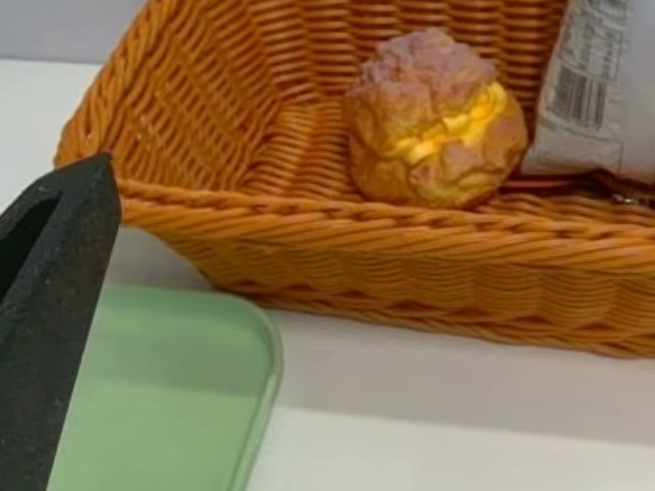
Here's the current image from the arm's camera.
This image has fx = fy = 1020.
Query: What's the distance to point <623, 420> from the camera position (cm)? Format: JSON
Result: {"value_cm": 36.7}
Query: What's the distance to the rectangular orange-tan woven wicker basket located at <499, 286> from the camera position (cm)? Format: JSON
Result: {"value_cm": 35.1}
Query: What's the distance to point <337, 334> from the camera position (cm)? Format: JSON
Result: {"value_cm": 41.0}
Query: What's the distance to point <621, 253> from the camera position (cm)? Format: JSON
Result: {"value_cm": 30.5}
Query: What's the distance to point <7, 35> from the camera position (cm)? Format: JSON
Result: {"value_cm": 56.6}
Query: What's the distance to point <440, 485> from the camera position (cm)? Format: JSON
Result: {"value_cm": 35.6}
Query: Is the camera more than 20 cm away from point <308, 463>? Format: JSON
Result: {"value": true}
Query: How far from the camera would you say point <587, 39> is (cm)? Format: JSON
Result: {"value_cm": 38.6}
